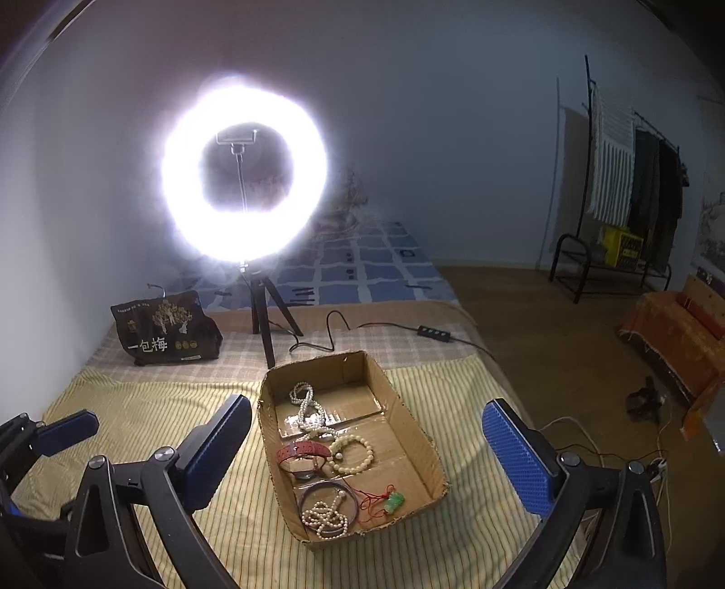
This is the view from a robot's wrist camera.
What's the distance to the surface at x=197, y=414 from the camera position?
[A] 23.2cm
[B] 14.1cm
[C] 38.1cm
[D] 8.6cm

C

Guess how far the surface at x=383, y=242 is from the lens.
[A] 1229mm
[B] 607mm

A

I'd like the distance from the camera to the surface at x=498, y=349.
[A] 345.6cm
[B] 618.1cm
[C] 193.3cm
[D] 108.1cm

D

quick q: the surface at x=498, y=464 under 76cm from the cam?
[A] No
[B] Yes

B

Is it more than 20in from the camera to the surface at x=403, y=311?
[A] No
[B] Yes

B

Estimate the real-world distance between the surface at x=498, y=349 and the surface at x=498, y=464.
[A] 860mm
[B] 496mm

A

